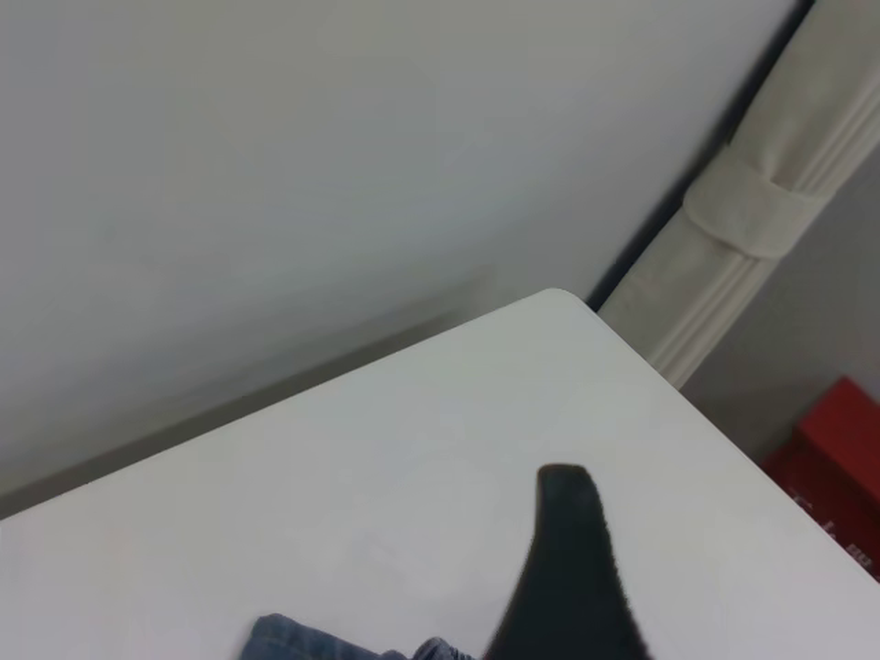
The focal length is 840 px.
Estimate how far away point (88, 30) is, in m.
0.387
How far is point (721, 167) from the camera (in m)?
1.230
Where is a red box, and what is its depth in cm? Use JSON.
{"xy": [842, 455], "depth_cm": 140.9}
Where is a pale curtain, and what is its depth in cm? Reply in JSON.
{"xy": [770, 206], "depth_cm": 119.4}
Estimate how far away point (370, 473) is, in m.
0.606
